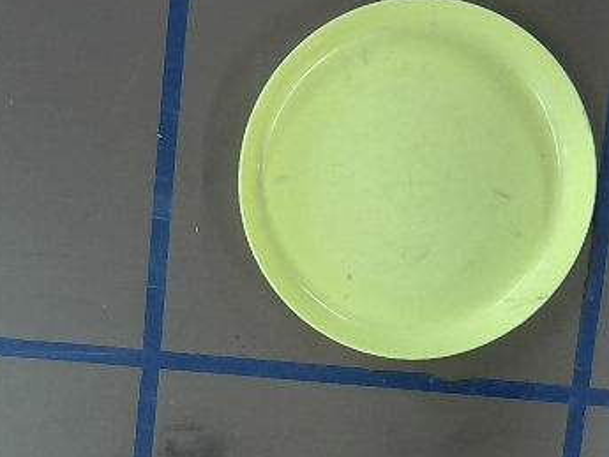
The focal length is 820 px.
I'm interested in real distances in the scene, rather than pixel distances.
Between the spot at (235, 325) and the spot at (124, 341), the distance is 6 centimetres.
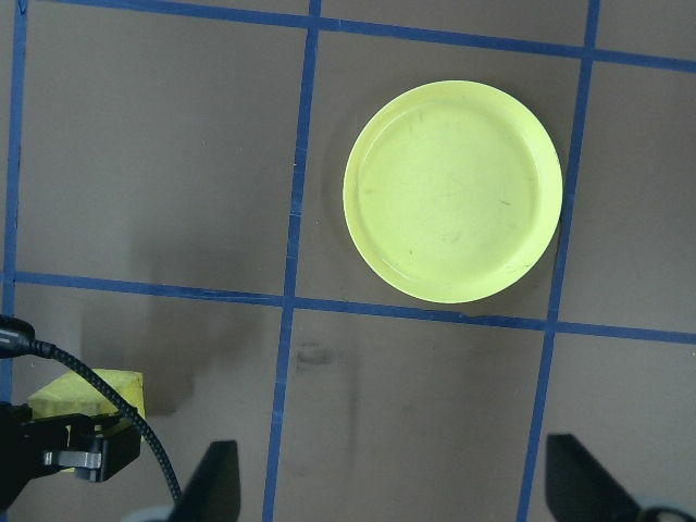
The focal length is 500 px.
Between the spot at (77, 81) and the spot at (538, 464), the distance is 53 centimetres.
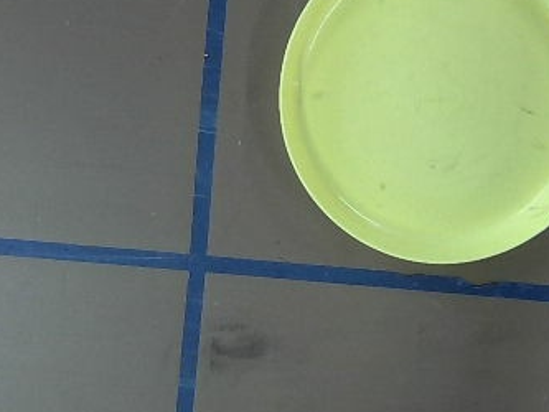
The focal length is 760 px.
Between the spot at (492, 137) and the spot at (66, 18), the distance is 25 centimetres.
